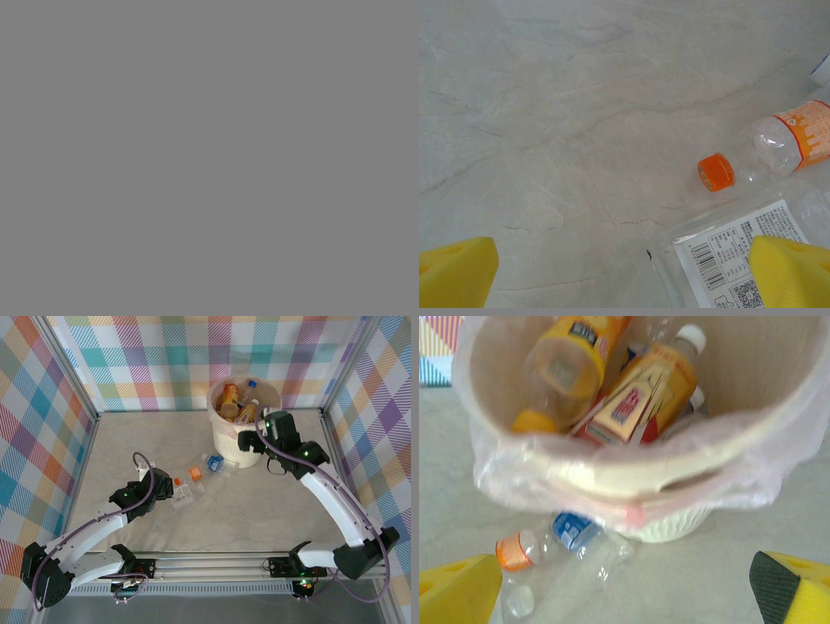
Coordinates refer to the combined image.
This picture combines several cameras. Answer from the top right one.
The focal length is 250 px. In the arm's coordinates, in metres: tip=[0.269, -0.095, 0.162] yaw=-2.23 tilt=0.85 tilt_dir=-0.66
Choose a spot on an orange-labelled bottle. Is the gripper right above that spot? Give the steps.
Orange-labelled bottle: pixel (798, 135)
Spot straight below the gripper: (623, 255)
Offset right in the picture ~ 0.141 m
Offset up in the picture ~ 0.086 m
Picture right, in the arm's axes = (cos(yaw), sin(yaw)) = (cos(-2.23), sin(-2.23)) = (-0.612, -0.790)
Picture up, in the arm's axes = (-sin(yaw), cos(yaw)) = (0.790, -0.612)
Move = offset right * picture right + offset up * picture up = 0.141 * (-0.612, -0.790) + 0.086 * (0.790, -0.612) = (-0.018, -0.164) m
Goal = tip + move = (0.269, -0.095) + (-0.018, -0.164) = (0.251, -0.259) m
Distance to move = sqrt((-0.018)**2 + (-0.164)**2) = 0.165 m
Lined up (within 0.02 m)? 0.165 >= 0.02, so no
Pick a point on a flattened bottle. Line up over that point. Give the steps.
Flattened bottle: pixel (734, 257)
Spot straight below the gripper: (623, 255)
Offset right in the picture ~ 0.079 m
Offset up in the picture ~ -0.004 m
Picture right, in the arm's axes = (cos(yaw), sin(yaw)) = (cos(-2.23), sin(-2.23)) = (-0.612, -0.790)
Picture up, in the arm's axes = (-sin(yaw), cos(yaw)) = (0.790, -0.612)
Move = offset right * picture right + offset up * picture up = 0.079 * (-0.612, -0.790) + (-0.004) * (0.790, -0.612) = (-0.052, -0.060) m
Goal = tip + move = (0.269, -0.095) + (-0.052, -0.060) = (0.217, -0.155) m
Distance to move = sqrt((-0.052)**2 + (-0.060)**2) = 0.079 m
Lined up before moving (within 0.02 m)? 0.079 >= 0.02, so no
